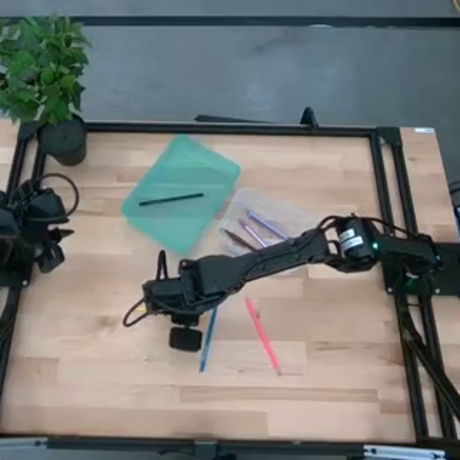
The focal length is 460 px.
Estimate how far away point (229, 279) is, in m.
0.76
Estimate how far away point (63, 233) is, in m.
0.89
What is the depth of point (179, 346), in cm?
88.5
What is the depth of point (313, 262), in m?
0.72
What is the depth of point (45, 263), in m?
0.83
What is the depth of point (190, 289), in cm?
80.1
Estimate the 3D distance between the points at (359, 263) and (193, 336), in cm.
35.8
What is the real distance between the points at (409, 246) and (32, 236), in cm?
68.1
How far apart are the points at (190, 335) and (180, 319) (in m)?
0.04
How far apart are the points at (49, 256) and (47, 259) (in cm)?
0.6
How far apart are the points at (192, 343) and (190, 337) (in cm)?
1.1
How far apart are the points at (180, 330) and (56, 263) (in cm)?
27.3
